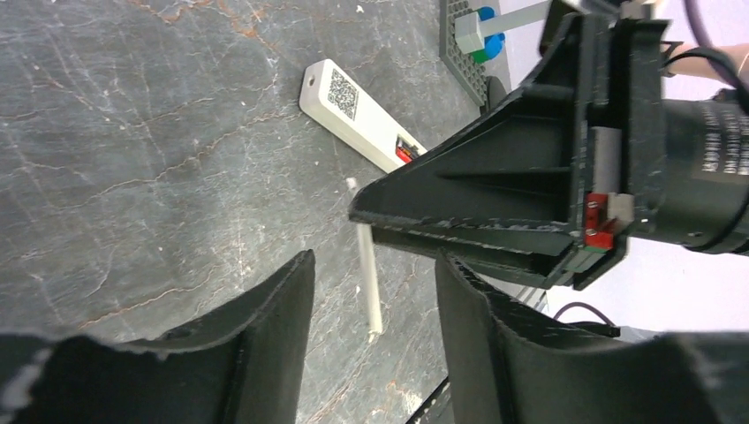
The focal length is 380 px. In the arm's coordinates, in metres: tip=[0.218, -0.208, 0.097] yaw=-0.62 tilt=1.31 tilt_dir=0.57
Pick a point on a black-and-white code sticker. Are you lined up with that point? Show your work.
Black-and-white code sticker: pixel (344, 93)
Spot straight below the gripper: (235, 272)
Offset right in the picture ≈ 0.056 m
Offset up in the picture ≈ 0.123 m
Picture right, in the arm's axes = (cos(yaw), sin(yaw)) = (cos(-0.62), sin(-0.62)) = (0.814, -0.581)
Picture up, in the arm's axes = (-sin(yaw), cos(yaw)) = (0.581, 0.814)
Move = offset right * picture right + offset up * picture up = 0.056 * (0.814, -0.581) + 0.123 * (0.581, 0.814) = (0.117, 0.068) m
New position = tip + move = (0.218, -0.208) + (0.117, 0.068) = (0.335, -0.140) m
Distance to move = sqrt(0.117^2 + 0.068^2) = 0.135 m
Lined up (within 0.02 m)? 0.135 >= 0.02, so no
